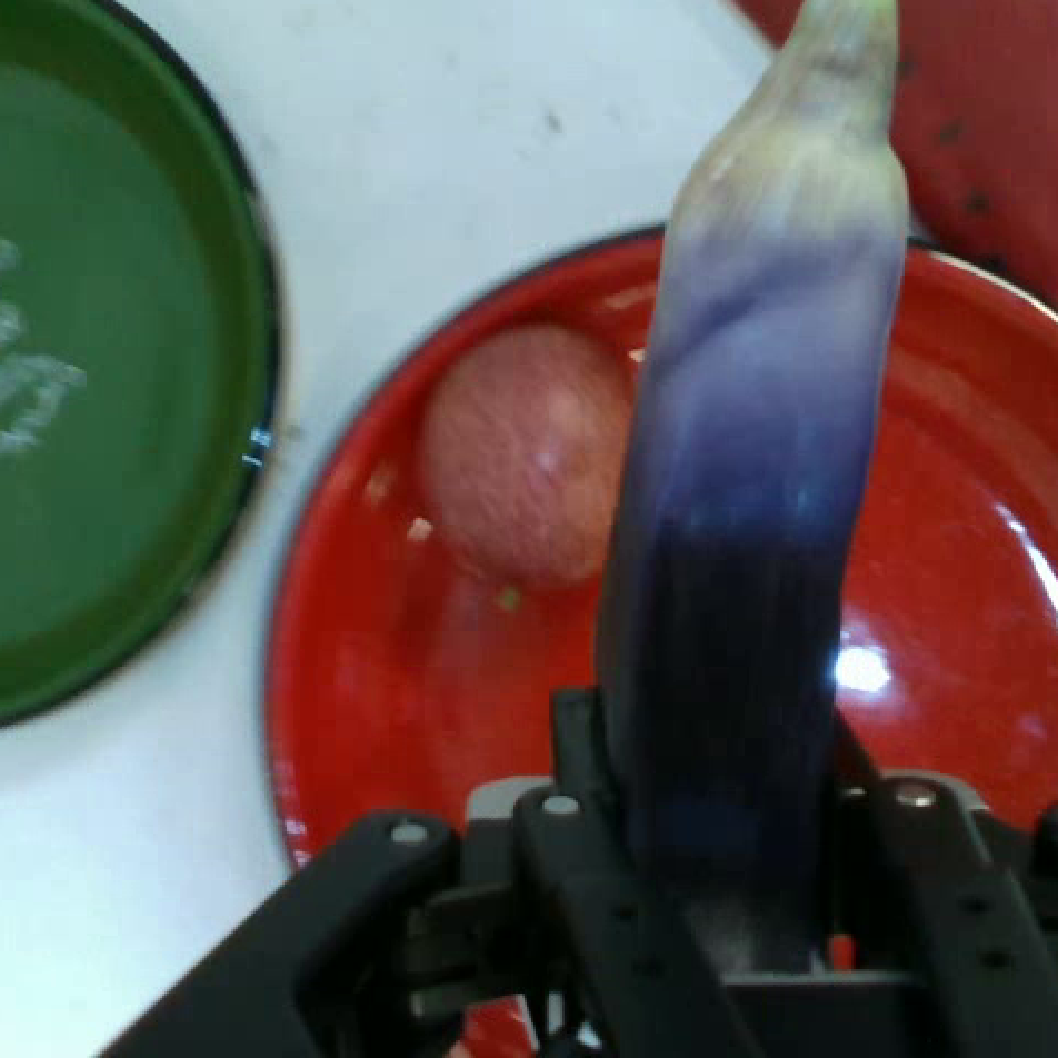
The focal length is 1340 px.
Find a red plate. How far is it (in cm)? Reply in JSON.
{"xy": [996, 594], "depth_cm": 35.0}
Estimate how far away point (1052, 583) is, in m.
0.347
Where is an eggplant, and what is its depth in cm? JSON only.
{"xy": [763, 478], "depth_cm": 13.6}
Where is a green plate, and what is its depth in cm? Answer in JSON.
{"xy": [63, 570], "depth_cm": 40.2}
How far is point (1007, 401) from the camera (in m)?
0.343
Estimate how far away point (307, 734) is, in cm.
36.6
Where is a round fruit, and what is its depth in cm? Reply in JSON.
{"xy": [525, 445], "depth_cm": 32.6}
